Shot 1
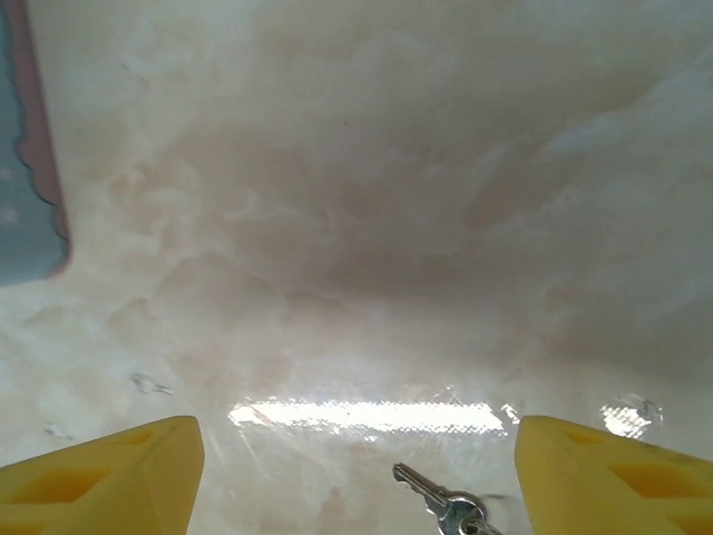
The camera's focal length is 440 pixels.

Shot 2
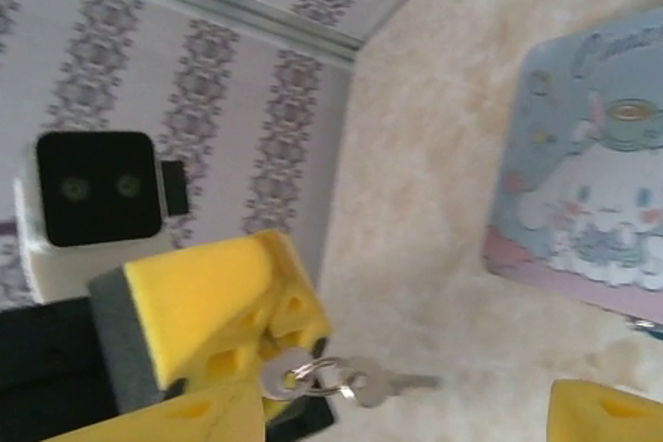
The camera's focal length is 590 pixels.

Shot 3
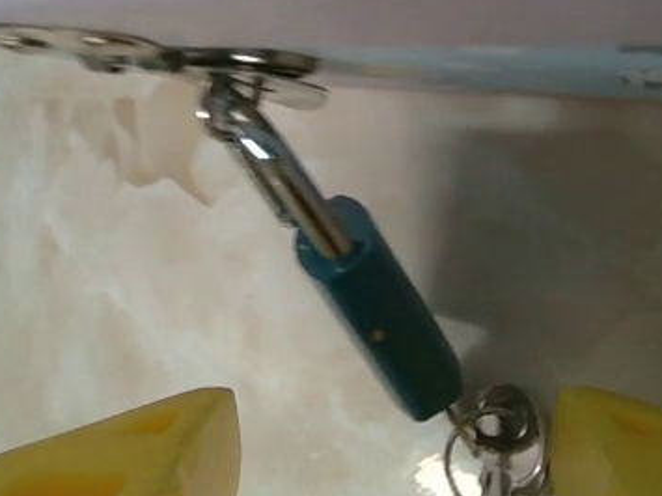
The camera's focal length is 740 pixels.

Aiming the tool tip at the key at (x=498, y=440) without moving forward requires 1.5 centimetres right and 1.3 centimetres down.
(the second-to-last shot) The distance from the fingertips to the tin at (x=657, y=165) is 17.5 centimetres.
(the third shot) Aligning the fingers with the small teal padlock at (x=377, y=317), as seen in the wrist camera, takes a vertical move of 1.4 centimetres up.
